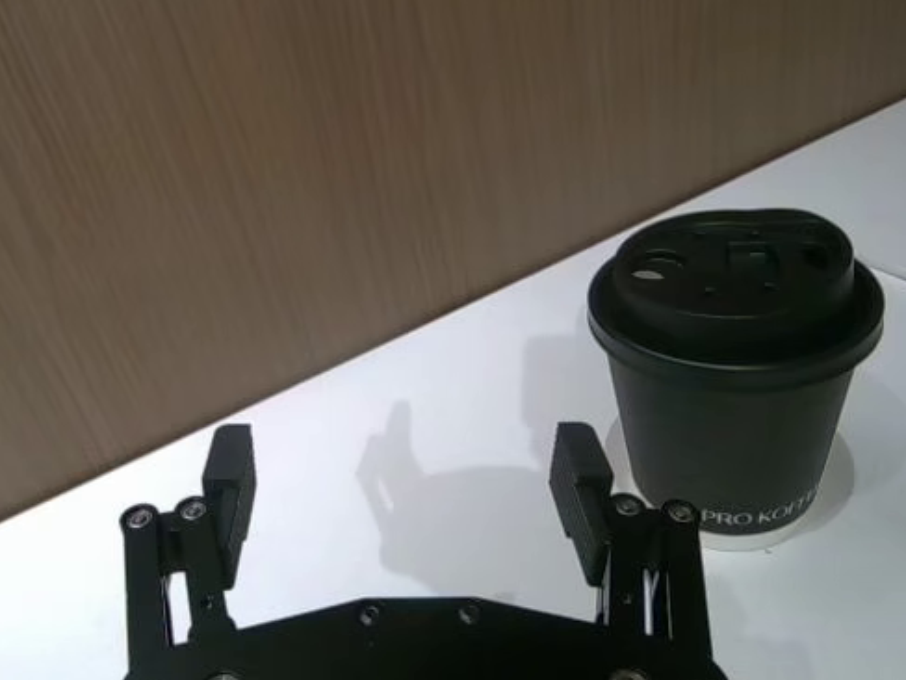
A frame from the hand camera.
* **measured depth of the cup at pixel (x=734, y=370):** 20.4 cm
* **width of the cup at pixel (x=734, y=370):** 8.1 cm
